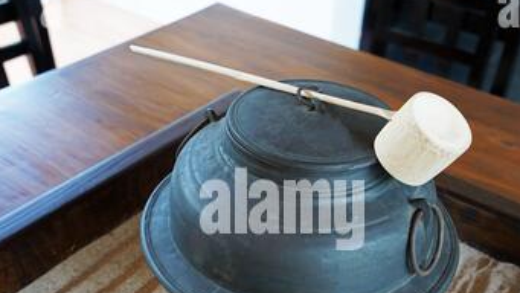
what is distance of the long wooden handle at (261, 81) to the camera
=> 96.0 centimeters
